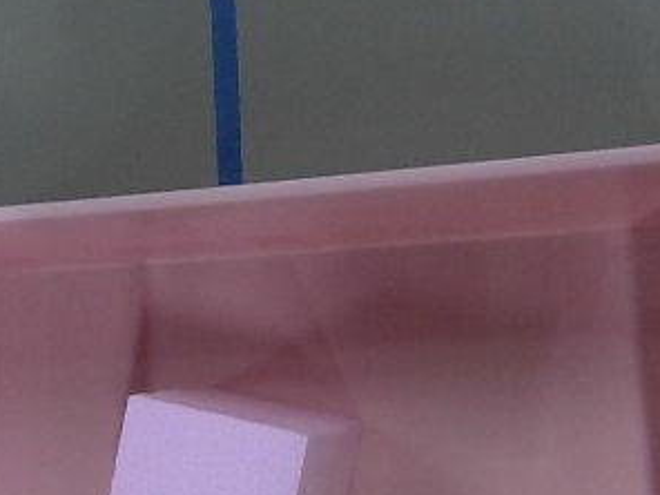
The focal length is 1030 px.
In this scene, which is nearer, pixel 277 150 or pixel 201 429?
pixel 201 429

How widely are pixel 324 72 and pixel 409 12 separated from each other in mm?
38

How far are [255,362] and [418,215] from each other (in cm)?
10.2

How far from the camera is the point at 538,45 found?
362mm

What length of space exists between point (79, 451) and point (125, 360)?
0.04 meters

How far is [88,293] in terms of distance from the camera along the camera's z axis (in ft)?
1.32

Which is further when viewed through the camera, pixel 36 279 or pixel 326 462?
pixel 36 279

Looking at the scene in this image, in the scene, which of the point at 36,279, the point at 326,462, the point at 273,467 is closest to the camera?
the point at 273,467

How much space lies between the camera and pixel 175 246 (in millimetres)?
364

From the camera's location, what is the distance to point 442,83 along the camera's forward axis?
0.37 meters

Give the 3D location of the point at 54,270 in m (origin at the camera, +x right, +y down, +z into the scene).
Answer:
(-0.107, 0.009, 0.407)

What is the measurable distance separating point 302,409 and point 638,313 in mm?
124

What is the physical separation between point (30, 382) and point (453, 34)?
0.693 ft

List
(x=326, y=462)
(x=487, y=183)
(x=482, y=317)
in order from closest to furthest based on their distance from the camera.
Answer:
(x=487, y=183) < (x=326, y=462) < (x=482, y=317)

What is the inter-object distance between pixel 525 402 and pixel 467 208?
0.279ft

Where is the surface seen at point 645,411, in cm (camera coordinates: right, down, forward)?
(10.6, 5.5, 34.2)

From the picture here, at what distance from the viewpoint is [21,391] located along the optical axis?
41.0 cm

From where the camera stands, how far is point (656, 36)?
350mm

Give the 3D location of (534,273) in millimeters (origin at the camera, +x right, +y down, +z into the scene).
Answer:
(70, 9, 352)

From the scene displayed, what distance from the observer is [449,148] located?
370 mm

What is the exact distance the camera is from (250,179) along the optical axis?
1.286 feet

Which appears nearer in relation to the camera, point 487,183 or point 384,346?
point 487,183

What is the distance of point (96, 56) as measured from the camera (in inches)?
16.20
